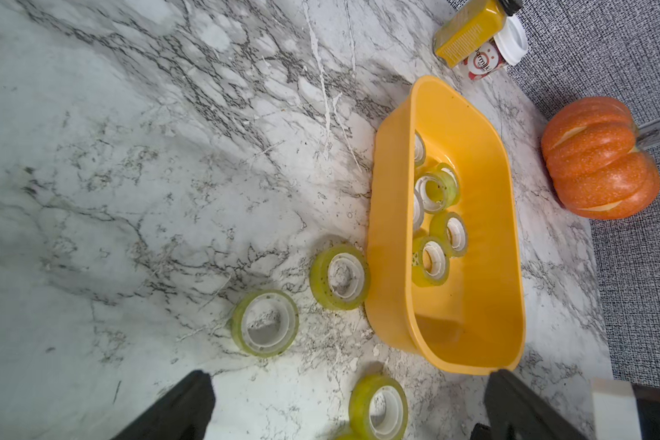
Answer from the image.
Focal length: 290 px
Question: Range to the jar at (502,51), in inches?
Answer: 15in.

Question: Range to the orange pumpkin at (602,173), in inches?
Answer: 18in.

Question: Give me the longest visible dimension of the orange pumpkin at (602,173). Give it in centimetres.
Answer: 20cm.

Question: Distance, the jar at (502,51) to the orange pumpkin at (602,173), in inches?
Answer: 10in.

